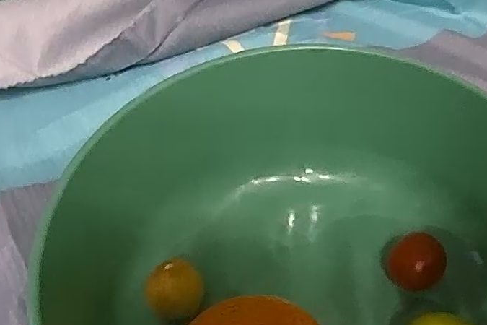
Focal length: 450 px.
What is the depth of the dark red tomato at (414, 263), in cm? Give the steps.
True size ≈ 2.8 cm
Edge pixels: (395, 283), (438, 240)
Size in pixels = sqrt((438 - 395)^2 + (283 - 240)^2) = 61 px
Depth = focal length * true size / size in pixels = 450 * 2.8 / 61 = 20.7 cm
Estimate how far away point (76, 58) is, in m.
0.309
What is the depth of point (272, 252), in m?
0.216
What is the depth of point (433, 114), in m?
0.195
